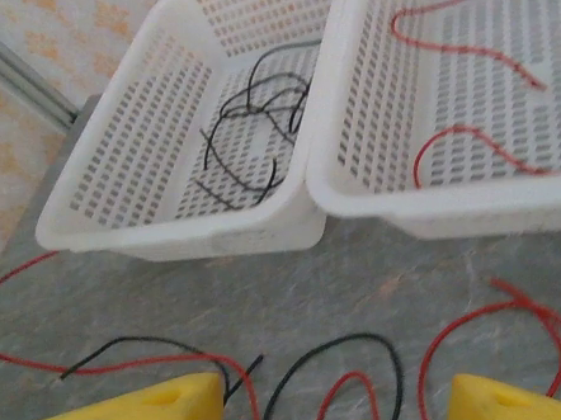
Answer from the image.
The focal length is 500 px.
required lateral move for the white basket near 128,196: left
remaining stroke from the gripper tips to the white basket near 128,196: 38 cm
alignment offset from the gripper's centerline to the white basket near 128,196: 20 cm left, 13 cm down
